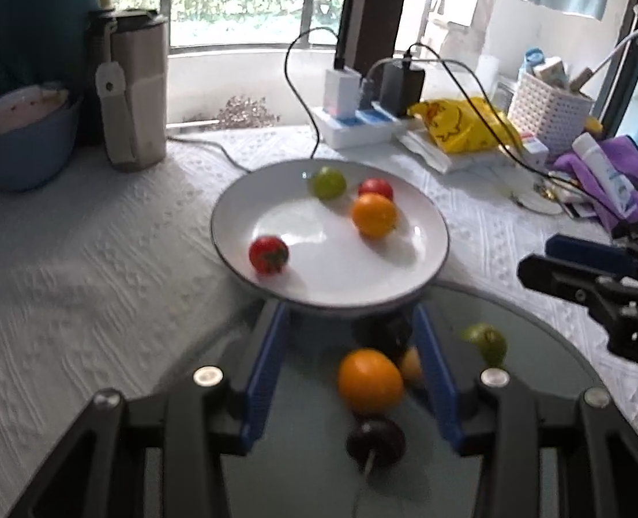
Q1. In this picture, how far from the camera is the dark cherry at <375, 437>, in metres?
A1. approx. 0.151 m

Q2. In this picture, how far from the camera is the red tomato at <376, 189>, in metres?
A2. approx. 0.291 m

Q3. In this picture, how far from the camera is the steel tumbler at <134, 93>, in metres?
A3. approx. 0.263 m

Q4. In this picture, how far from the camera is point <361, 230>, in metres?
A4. approx. 0.274 m

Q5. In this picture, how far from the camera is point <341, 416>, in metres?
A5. approx. 0.181 m

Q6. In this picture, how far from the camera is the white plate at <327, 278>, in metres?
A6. approx. 0.251 m

